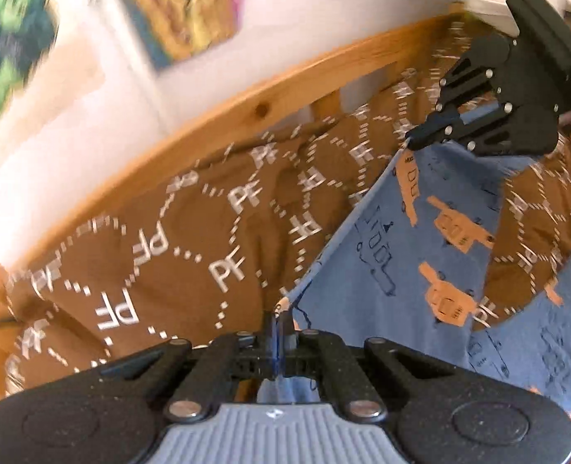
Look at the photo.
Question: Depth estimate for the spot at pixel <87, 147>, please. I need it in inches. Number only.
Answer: 13.7

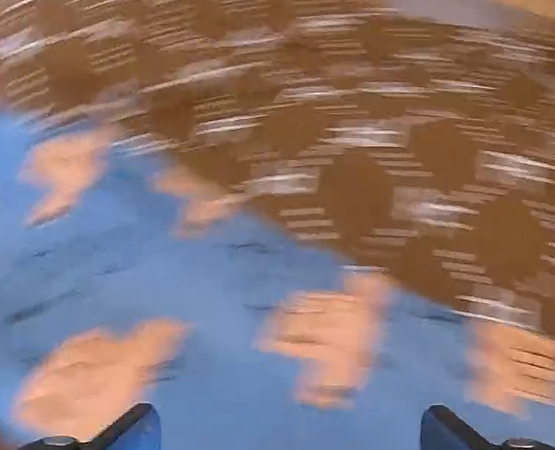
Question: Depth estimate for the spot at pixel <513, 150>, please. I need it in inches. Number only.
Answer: 14.5

